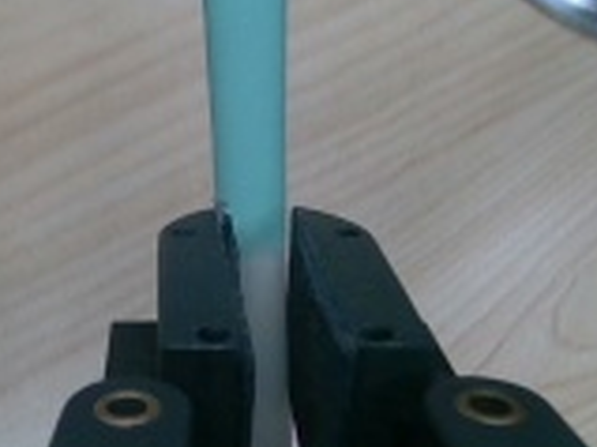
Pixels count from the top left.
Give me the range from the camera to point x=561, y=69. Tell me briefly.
That's 24.5 centimeters.
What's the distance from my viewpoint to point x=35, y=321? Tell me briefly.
Its depth is about 18.4 centimeters.
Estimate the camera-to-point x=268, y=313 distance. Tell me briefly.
It's about 10.6 centimeters away.
